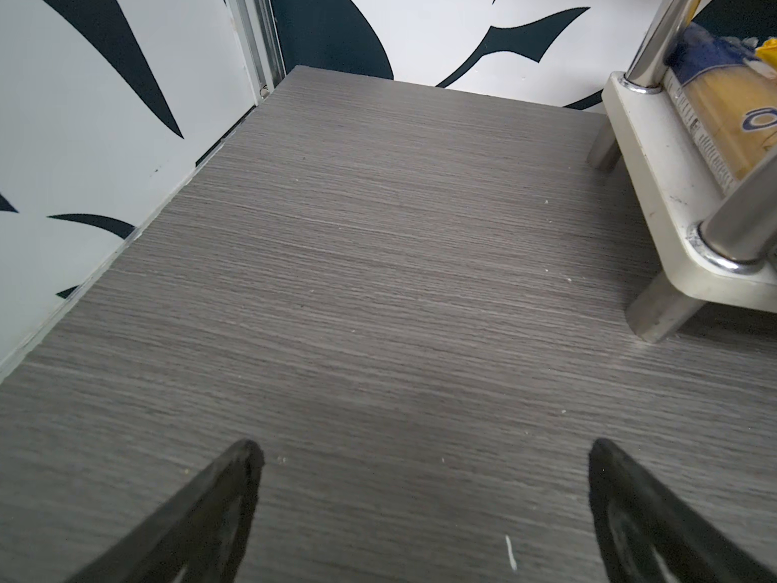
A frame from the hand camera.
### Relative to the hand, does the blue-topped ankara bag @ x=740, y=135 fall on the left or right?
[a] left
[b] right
b

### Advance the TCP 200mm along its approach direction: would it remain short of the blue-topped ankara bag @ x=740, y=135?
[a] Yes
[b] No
b

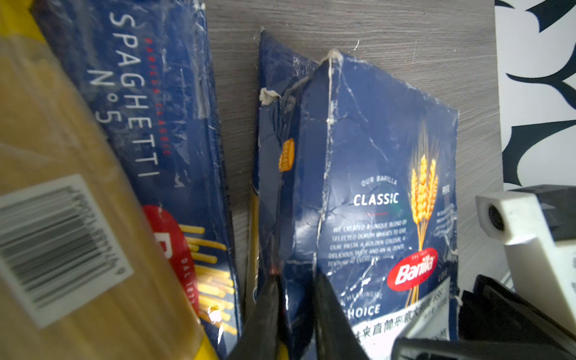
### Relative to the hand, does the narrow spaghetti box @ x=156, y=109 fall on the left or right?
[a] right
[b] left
b

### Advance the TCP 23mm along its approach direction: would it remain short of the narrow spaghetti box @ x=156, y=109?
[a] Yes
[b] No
a

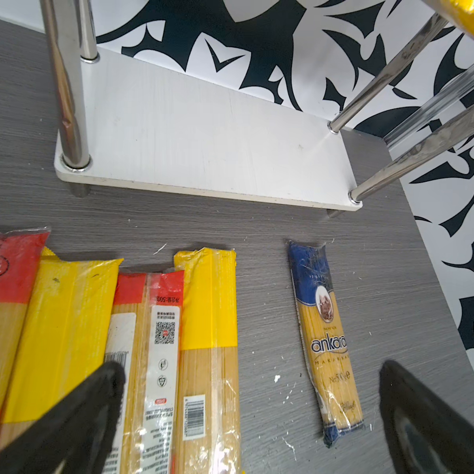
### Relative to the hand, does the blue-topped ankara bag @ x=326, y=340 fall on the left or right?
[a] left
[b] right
b

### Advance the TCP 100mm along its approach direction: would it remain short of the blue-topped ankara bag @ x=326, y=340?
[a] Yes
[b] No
a

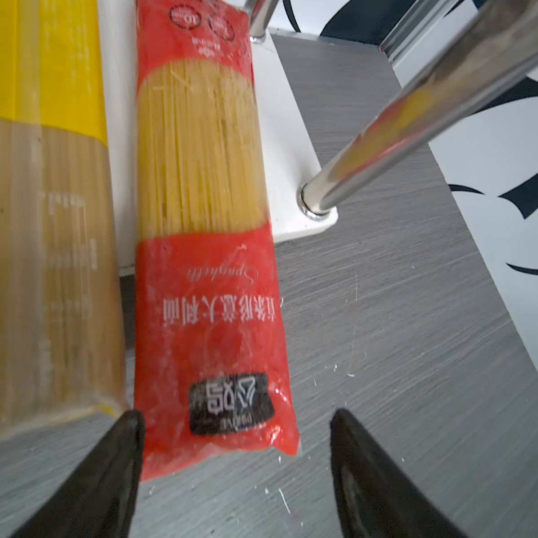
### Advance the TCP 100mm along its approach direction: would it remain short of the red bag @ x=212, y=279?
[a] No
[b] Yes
a

